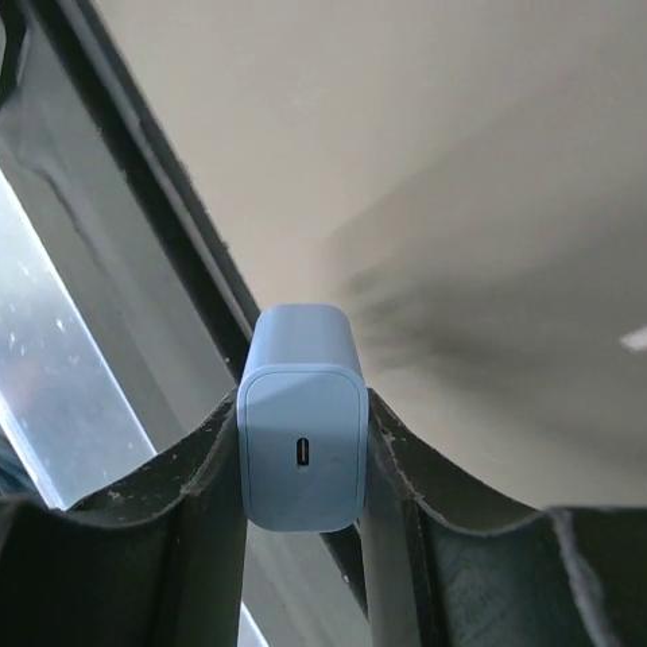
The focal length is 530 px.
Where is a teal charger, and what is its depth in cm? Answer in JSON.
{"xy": [302, 407], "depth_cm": 10.9}
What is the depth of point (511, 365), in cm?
13.5
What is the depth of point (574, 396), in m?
0.126
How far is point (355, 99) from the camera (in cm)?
13.4
